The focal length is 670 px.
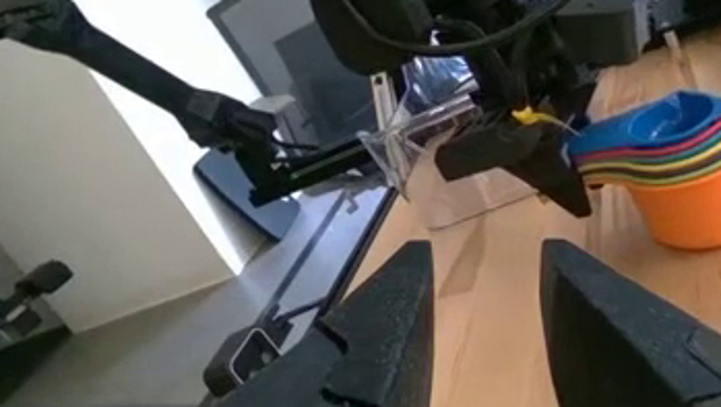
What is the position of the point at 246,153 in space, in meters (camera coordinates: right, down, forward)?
(-0.156, -0.071, 0.959)

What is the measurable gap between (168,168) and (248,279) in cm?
64.8

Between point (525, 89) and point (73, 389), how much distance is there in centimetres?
332.7

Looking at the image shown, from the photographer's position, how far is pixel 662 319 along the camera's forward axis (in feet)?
0.243

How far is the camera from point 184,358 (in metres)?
2.906

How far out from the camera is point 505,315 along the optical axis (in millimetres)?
431

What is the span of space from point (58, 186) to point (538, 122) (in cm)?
340.5

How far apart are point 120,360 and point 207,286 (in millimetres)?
507

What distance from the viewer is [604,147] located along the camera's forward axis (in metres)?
0.387

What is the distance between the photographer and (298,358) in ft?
0.223

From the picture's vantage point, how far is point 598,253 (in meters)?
0.431

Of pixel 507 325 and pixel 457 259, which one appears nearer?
pixel 507 325

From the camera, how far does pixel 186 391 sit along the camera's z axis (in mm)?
2644

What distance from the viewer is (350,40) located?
352mm

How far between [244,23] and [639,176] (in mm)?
2176

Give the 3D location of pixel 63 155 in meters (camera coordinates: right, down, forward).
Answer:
(-1.383, -0.230, 3.296)

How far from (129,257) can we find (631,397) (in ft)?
11.948

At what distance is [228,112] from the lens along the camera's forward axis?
93.1cm

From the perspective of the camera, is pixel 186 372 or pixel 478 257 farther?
pixel 186 372

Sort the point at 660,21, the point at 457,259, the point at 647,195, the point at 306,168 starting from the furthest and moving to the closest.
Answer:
the point at 306,168 > the point at 660,21 > the point at 457,259 > the point at 647,195

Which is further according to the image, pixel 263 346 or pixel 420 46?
pixel 263 346

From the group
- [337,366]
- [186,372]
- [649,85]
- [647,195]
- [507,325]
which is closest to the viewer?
[337,366]

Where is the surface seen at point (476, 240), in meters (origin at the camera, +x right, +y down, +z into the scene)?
(0.094, 0.029, 0.535)
